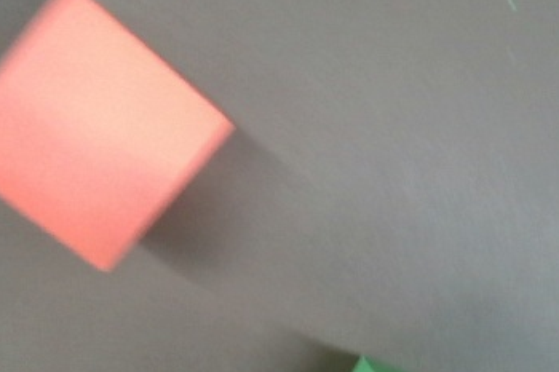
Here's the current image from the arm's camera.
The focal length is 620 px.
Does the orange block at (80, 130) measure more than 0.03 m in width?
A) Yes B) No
A) Yes
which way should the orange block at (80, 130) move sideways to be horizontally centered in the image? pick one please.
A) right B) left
A) right
